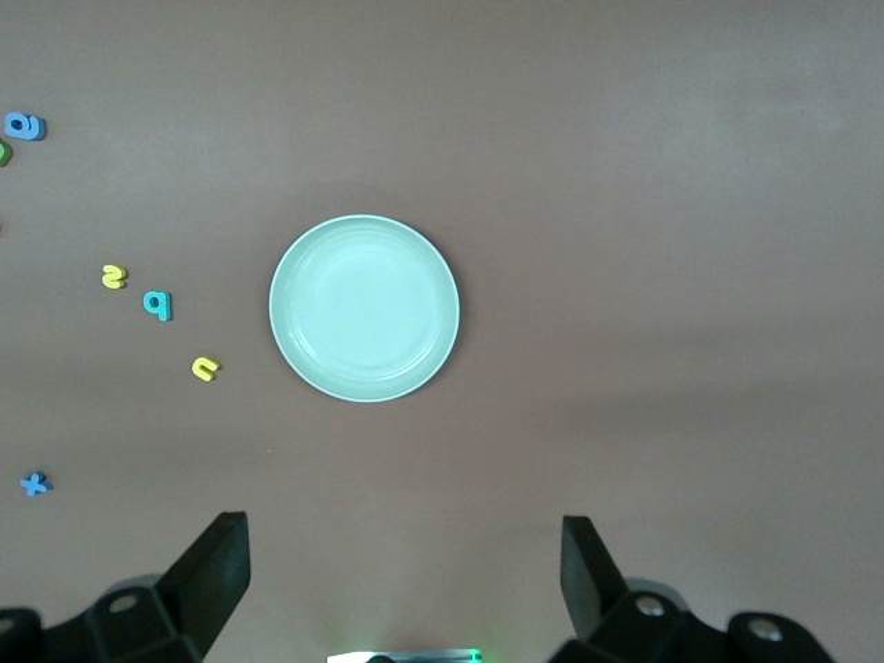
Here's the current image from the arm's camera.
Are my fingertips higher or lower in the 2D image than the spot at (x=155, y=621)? higher
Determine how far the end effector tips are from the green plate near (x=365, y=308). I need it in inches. 16.9 inches
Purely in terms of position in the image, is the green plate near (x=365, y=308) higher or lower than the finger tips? higher
